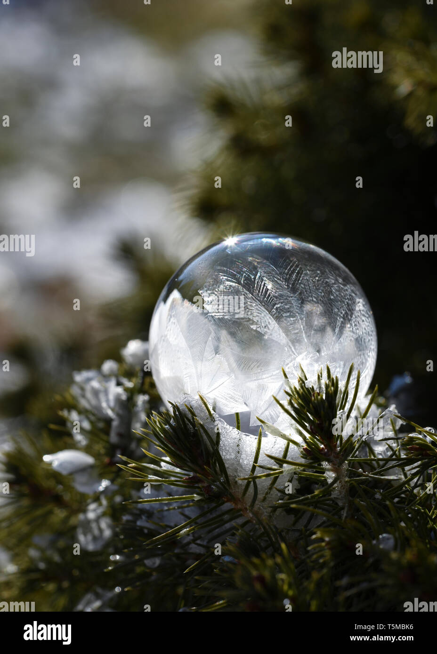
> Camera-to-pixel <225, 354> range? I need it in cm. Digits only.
22.0
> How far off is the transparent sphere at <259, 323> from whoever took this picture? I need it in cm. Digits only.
22.0
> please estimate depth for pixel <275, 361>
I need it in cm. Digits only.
22.0
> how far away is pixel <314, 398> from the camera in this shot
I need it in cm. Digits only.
19.6
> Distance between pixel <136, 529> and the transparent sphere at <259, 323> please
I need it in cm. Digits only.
7.4
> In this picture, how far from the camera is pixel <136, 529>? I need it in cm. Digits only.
23.5
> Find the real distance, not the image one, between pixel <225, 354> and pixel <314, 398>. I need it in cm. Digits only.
3.4
